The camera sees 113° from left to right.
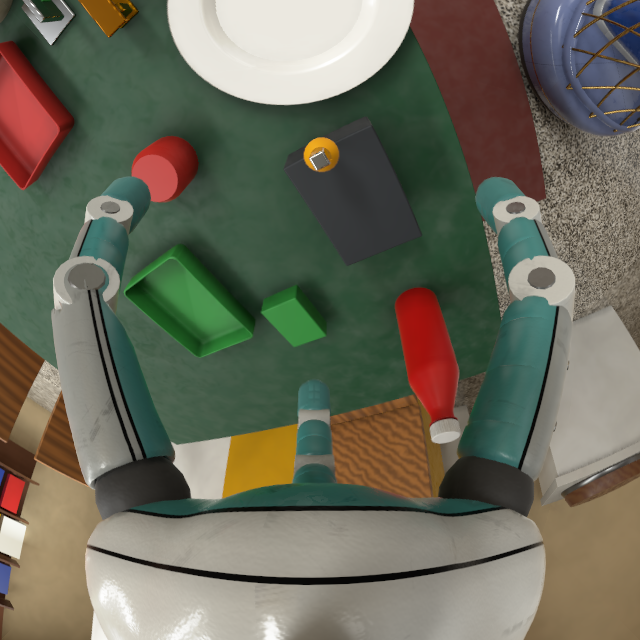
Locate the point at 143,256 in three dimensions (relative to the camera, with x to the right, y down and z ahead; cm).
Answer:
(-25.9, -9.3, 42.3)

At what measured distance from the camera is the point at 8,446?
2.122 metres

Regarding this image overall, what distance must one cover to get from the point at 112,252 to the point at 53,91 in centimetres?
40.6

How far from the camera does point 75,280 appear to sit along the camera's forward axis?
0.197ft

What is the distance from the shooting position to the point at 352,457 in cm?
129.9

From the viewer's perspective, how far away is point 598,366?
1339 mm

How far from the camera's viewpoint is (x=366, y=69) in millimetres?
241

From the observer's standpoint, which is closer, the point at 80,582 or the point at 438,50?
the point at 438,50

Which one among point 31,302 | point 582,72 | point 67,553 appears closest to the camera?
point 31,302

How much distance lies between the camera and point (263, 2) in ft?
0.647

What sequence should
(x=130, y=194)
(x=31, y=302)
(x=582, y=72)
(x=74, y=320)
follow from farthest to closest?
(x=582, y=72) > (x=31, y=302) > (x=130, y=194) > (x=74, y=320)

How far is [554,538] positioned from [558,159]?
2.375 metres

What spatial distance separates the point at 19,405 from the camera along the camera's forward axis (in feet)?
2.953

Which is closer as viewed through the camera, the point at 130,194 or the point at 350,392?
the point at 130,194

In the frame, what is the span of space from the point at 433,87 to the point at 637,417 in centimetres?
185.8

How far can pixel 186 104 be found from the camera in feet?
0.904

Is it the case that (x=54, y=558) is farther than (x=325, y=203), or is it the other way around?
(x=54, y=558)

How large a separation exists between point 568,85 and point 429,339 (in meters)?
0.946

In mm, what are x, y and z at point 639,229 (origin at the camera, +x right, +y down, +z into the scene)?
(1678, -475, 1072)

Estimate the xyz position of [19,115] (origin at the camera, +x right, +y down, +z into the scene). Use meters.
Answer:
(-0.398, -0.271, 0.236)

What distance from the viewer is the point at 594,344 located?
4.658ft

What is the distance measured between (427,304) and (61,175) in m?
0.544

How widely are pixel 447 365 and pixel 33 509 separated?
14.097 feet
